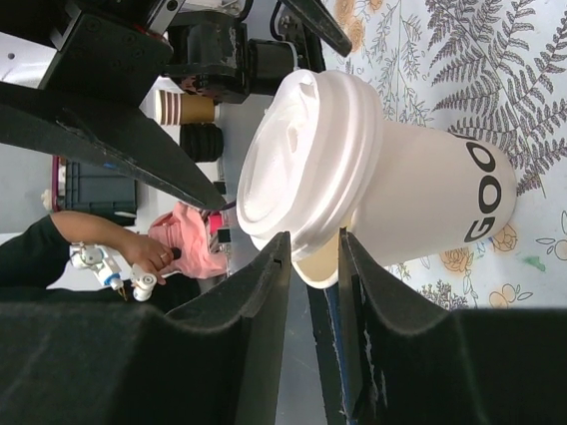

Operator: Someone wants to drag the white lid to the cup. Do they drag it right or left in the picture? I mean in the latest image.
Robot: right
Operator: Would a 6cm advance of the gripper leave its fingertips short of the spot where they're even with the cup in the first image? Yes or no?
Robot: no
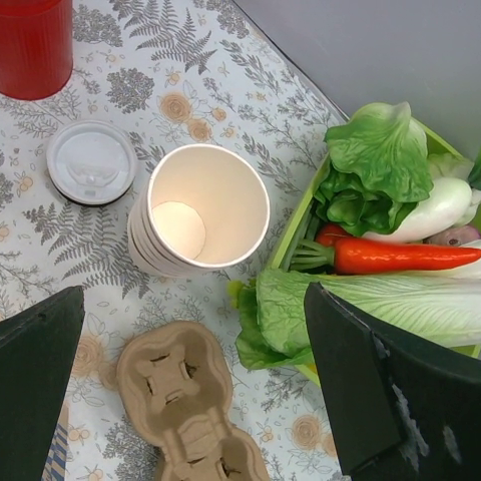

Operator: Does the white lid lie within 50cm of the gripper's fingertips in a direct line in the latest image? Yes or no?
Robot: yes
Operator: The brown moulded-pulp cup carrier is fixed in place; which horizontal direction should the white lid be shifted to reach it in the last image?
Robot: right
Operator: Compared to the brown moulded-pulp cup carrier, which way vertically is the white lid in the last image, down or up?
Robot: up
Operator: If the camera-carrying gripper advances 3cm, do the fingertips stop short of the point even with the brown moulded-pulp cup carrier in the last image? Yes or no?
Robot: yes
